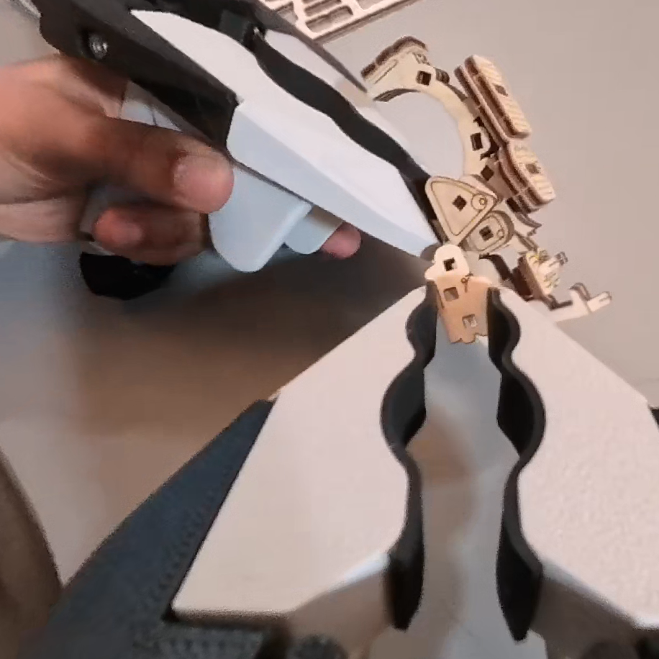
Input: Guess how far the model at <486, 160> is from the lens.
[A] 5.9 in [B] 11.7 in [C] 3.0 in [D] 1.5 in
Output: A
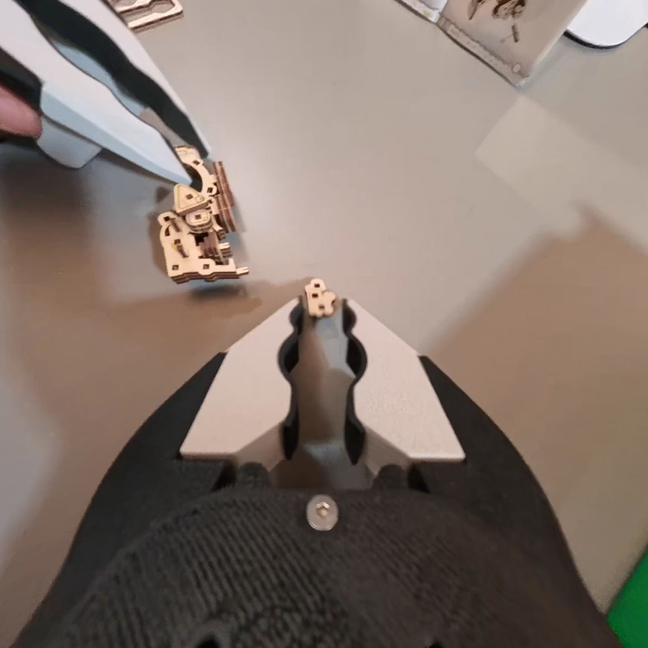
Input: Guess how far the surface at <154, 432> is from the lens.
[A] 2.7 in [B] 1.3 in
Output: A
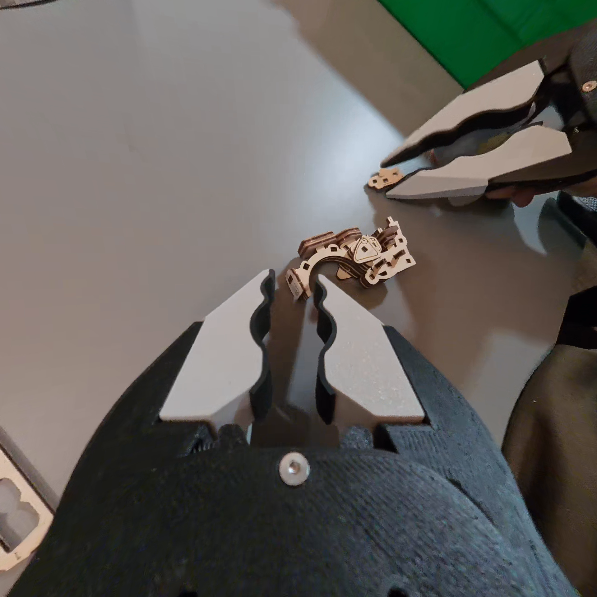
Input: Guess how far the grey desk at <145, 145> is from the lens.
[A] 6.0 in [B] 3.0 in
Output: A
